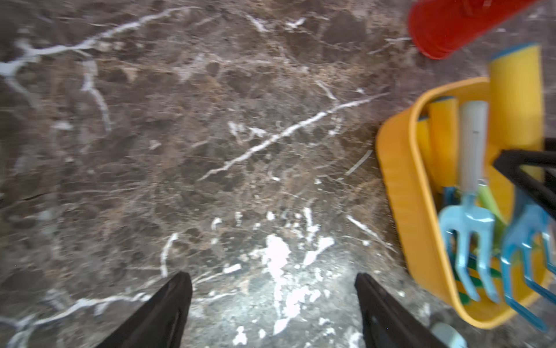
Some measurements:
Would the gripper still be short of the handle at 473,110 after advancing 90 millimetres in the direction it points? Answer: Yes
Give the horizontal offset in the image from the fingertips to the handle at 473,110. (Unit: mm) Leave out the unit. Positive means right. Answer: 238
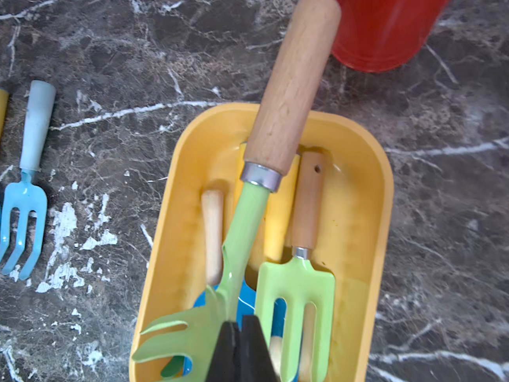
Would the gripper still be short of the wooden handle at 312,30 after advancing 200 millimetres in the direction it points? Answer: No
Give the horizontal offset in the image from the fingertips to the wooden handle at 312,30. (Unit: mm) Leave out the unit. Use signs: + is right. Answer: 31
